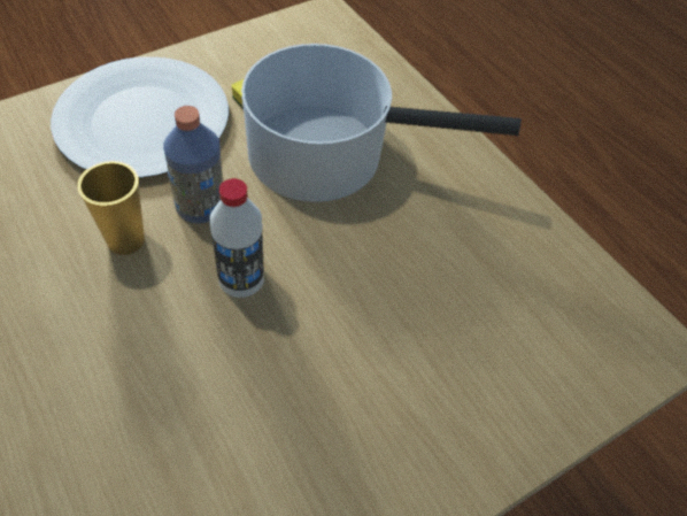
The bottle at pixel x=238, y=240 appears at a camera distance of 0.74 meters.
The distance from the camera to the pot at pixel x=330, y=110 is 1.03 meters.
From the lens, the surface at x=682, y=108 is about 2.34 meters away.
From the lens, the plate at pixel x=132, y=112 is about 1.00 meters away.
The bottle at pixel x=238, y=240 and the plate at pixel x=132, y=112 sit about 0.39 meters from each other.
